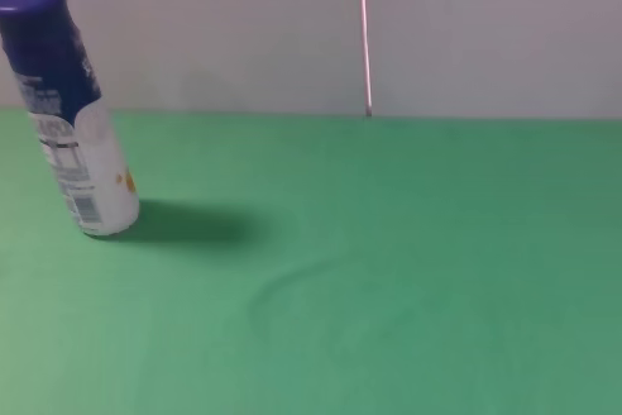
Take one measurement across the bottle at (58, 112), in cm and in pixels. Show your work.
Real size ≈ 4.8 cm
Edges: (34, 123), (101, 95)
Apparent size = √((101 − 34)² + (123 − 95)²) = 73 px
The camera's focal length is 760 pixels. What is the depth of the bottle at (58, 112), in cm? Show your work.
Depth = focal length × real size ÷ apparent size = 760 × 4.8 ÷ 73 = 50.0 cm
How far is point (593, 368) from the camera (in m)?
0.47
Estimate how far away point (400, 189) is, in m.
0.62
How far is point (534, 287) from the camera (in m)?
0.53
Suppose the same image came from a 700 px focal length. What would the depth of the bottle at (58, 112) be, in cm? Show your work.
Depth = focal length × real size ÷ apparent size = 700 × 4.8 ÷ 73 = 46.0 cm
